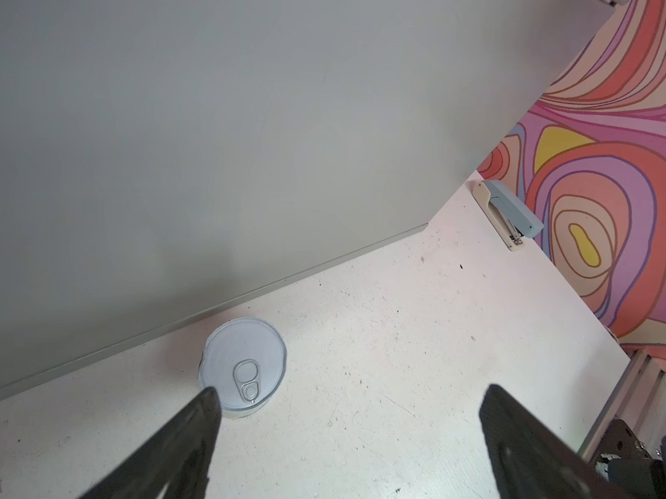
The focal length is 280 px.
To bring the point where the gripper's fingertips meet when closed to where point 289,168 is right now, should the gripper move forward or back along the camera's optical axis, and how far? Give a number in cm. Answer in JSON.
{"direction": "forward", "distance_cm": 9.7}

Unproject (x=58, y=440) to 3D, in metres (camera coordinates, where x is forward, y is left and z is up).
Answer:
(0.245, 0.223, -0.145)

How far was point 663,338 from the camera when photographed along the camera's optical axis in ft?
1.604

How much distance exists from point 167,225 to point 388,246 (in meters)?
0.336

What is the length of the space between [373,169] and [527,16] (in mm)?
144

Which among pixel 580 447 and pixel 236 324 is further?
pixel 580 447

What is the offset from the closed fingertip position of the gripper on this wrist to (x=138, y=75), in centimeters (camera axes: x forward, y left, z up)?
(1.4, 7.8, 11.1)

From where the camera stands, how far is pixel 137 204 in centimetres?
15.8

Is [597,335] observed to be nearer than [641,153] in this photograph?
No

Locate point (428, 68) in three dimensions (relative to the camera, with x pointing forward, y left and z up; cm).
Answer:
(17.8, -6.3, 11.1)

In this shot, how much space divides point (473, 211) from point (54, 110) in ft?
2.013

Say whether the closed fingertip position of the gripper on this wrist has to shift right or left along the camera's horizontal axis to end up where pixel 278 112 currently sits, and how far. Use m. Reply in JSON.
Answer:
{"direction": "left", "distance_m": 0.034}

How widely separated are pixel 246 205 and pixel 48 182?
9.7 cm

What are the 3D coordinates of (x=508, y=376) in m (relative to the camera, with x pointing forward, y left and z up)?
(0.399, -0.261, -0.175)

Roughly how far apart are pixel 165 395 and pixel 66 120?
9.81 inches

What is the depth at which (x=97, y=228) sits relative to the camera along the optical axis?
157 mm

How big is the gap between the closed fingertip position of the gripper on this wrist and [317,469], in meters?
0.244

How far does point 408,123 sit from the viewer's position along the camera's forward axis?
216 mm

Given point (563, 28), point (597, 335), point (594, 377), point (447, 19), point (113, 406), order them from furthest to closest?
1. point (597, 335)
2. point (594, 377)
3. point (113, 406)
4. point (563, 28)
5. point (447, 19)

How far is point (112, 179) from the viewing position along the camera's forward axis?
0.456ft

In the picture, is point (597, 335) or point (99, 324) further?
point (597, 335)

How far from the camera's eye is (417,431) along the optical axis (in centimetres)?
32.5

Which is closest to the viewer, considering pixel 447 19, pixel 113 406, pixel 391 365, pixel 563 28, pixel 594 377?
pixel 447 19

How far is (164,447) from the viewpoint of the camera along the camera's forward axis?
0.071 metres

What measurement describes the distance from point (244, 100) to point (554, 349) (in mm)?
570

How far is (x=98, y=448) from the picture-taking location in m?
0.248

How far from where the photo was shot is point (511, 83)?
0.241m
